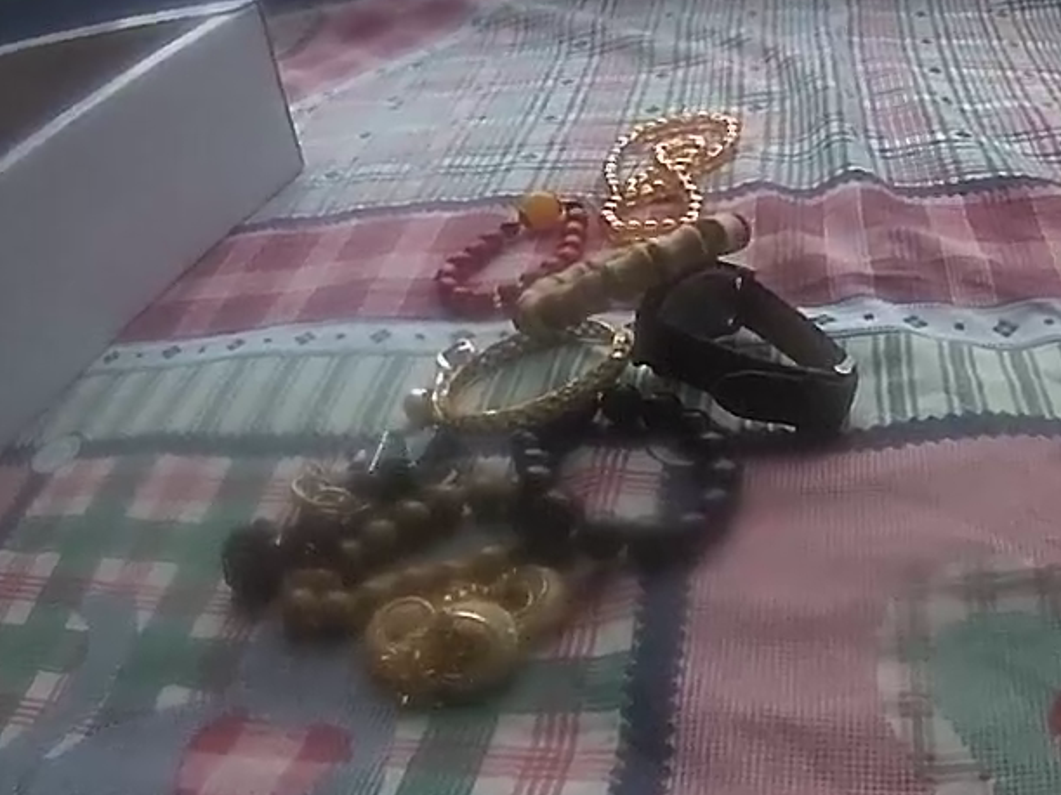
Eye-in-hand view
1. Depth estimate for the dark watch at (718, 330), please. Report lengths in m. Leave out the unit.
0.333
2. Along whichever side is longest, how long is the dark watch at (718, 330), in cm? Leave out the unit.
7.1
